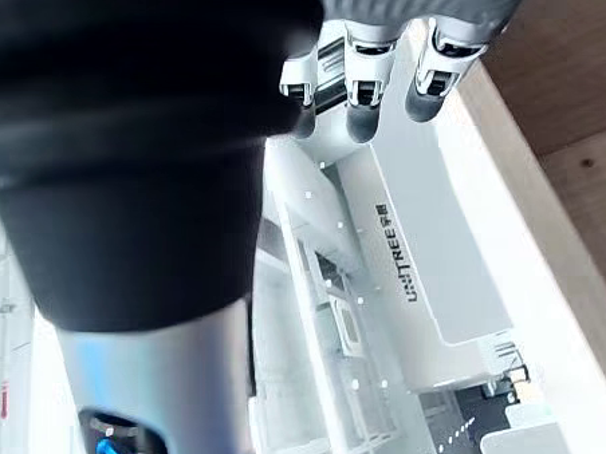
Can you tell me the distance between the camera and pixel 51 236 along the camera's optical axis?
0.208 feet

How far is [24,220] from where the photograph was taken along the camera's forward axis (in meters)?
0.064

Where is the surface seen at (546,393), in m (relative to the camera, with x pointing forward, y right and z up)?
(0.161, 0.096, -0.066)

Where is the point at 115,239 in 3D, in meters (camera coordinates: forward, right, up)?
(0.061, -0.028, -0.002)

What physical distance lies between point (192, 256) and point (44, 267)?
0.085 feet

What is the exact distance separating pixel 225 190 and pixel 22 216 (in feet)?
0.109

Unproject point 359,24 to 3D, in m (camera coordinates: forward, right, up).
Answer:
(0.124, 0.017, 0.062)

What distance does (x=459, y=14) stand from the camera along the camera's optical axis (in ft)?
0.349

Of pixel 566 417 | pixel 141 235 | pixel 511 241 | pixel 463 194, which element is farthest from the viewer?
pixel 463 194

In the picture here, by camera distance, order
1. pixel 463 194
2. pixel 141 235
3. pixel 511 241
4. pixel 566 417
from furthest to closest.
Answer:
pixel 463 194 > pixel 511 241 > pixel 566 417 > pixel 141 235

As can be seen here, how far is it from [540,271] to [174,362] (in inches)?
6.60

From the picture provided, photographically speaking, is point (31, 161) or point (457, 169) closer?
point (31, 161)

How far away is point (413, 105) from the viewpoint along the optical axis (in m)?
0.162

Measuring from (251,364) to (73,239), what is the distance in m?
0.040

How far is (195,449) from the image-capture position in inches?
2.68

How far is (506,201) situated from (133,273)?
0.190 meters

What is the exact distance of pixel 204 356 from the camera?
0.218 feet

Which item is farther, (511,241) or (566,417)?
(511,241)

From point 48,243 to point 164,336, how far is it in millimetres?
24

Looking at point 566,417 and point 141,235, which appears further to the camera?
point 566,417

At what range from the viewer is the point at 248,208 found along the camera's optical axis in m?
0.066

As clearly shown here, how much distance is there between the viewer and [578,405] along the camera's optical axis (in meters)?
0.156

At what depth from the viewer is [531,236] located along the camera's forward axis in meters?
0.187
